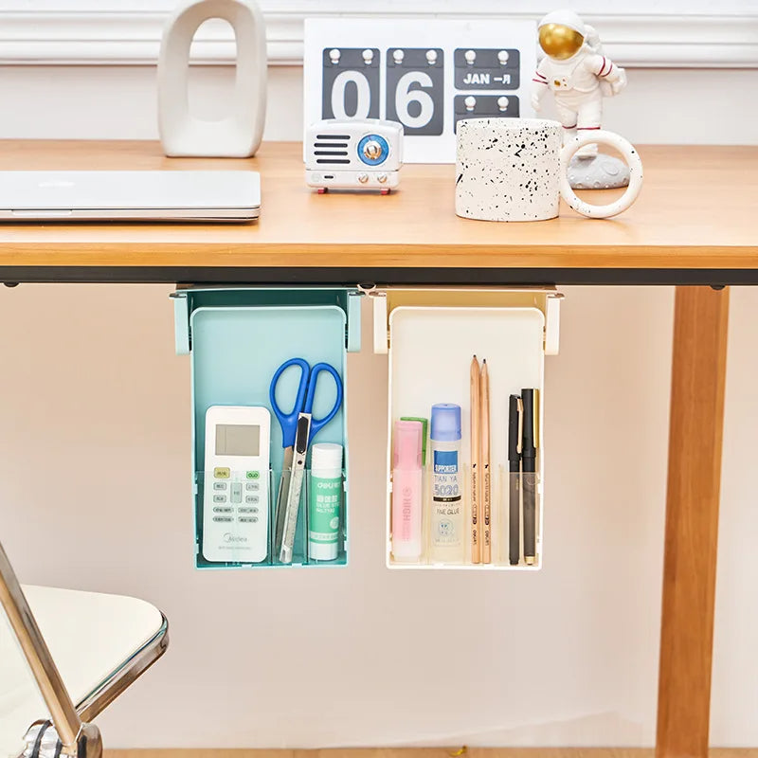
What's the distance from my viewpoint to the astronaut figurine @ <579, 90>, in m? 1.56
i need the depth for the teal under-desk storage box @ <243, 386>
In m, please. 1.37
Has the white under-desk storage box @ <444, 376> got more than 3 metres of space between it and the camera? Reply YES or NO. NO
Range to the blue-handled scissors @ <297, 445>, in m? 1.36
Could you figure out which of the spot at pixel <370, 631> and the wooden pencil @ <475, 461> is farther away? spot at pixel <370, 631>
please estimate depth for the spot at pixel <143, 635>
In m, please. 1.48
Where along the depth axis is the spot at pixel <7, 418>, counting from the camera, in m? 2.01
